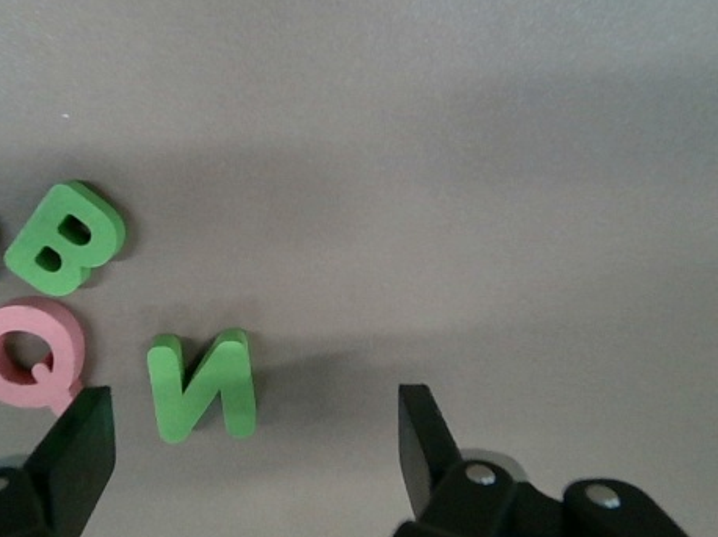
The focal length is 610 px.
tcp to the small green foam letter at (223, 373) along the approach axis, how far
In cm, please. Along the tool axis, the small green foam letter at (223, 373) sits beyond the tool tip by 1.4 cm.
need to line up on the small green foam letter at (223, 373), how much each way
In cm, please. The planar move that aligns the end effector with the small green foam letter at (223, 373) is 1.0 cm left and 0.3 cm up.
